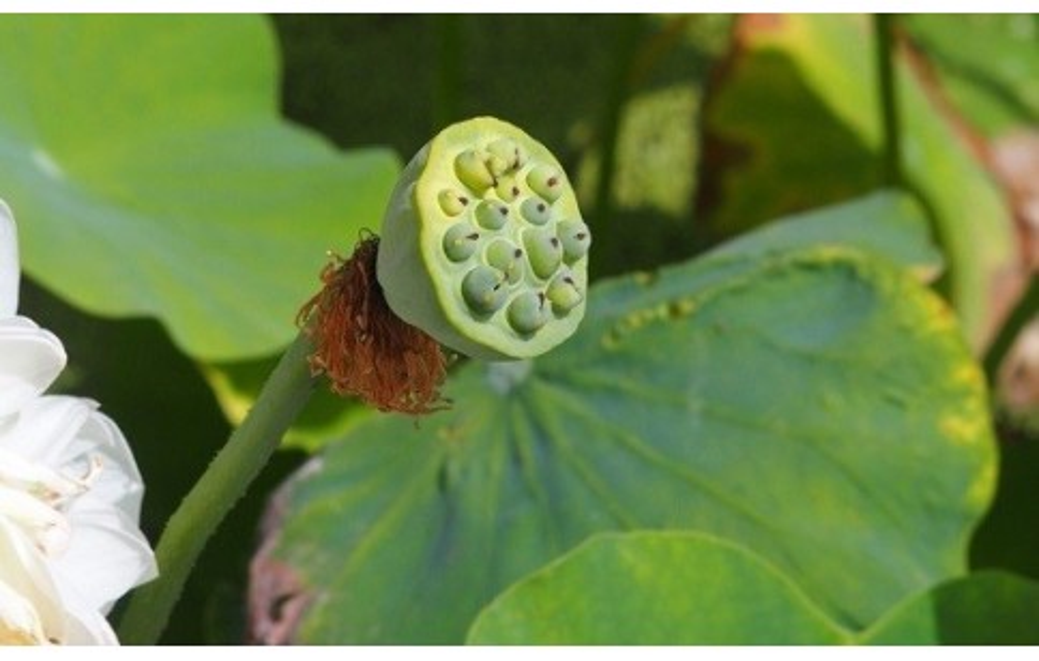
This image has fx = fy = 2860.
closest to lens, the large green leaf at pixel (x=666, y=447) or the lotus seed pod at pixel (x=486, y=243)	The lotus seed pod.
